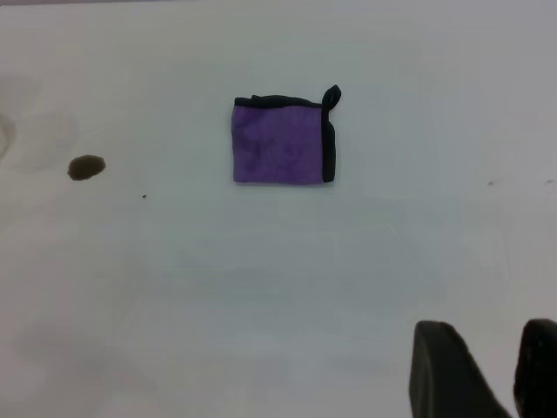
Input: need width of the rag
A: 11.9 centimeters
B: 3.9 centimeters
C: 20.8 centimeters
D: 6.8 centimeters
Output: A
Input: How far does the rag lie from the point of view of this shot?
A: 60.4 centimeters
B: 31.8 centimeters
Output: A
